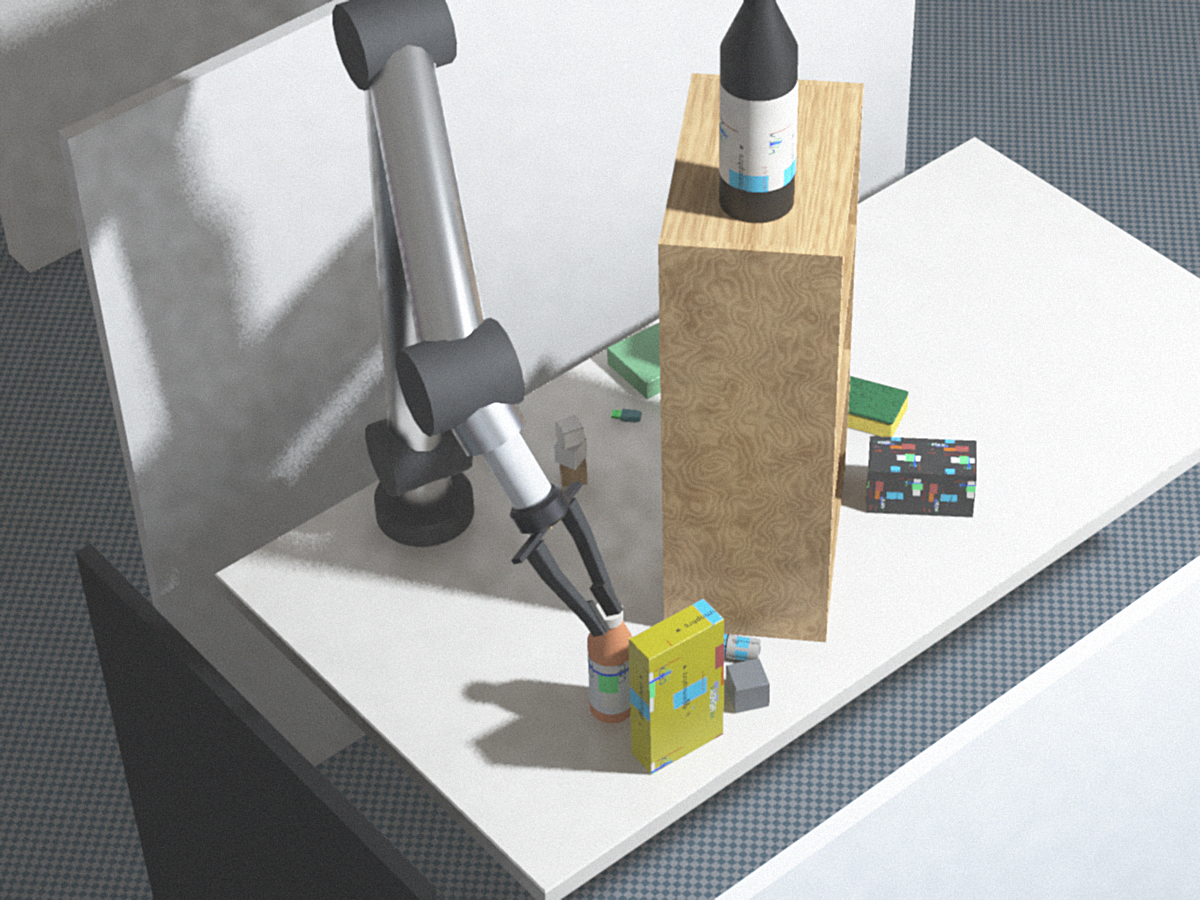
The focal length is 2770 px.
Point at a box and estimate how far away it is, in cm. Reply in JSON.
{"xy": [921, 476], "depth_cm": 320.8}
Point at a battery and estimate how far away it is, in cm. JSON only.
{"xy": [741, 647], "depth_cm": 307.8}
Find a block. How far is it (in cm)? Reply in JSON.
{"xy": [569, 431], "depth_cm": 325.0}
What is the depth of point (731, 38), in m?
2.643
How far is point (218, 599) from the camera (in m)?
3.462
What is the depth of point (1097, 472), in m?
3.297
